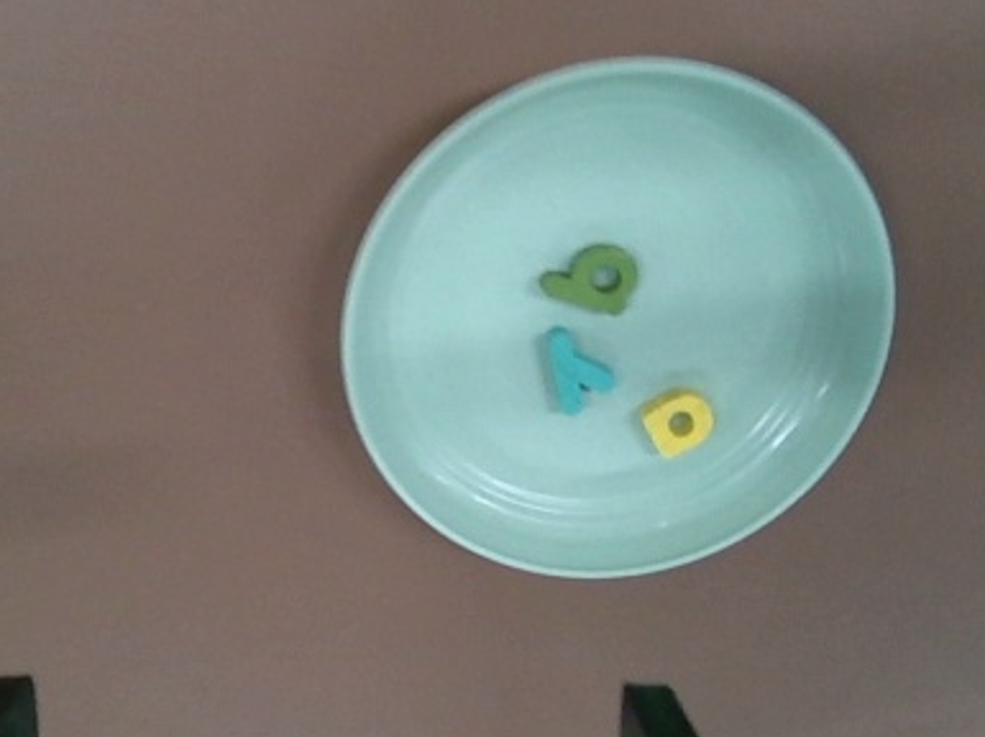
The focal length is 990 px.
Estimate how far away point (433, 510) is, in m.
0.388
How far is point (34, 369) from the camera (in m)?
0.382
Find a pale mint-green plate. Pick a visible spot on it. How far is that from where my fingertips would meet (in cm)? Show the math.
Where the fingertips would meet: at (337, 705), depth: about 16.4 cm
Pale mint-green plate: at (684, 162), depth: about 35.1 cm
Ahead = object depth - fingertip depth = 35.1 - 16.4 = 18.7 cm
Right of the fingertips: about 11.1 cm
Down from the fingertips: about -12.4 cm
Total distance = sqrt(ahead^2 + right^2 + down^2) = sqrt(18.7^2 + 11.1^2 + (-12.4)^2) = 25.0 cm
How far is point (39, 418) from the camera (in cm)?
39.0
